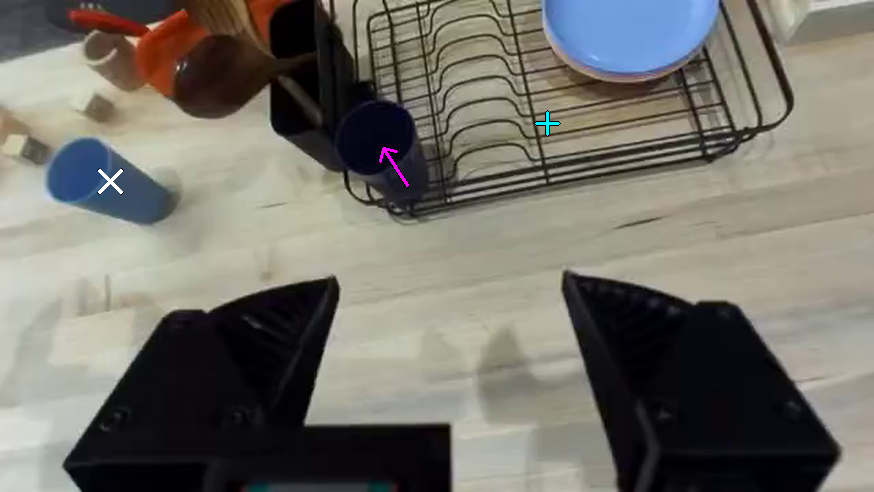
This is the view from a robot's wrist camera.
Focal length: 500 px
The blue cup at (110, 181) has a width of 6cm.
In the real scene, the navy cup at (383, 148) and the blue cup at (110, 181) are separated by 29cm, point to point.
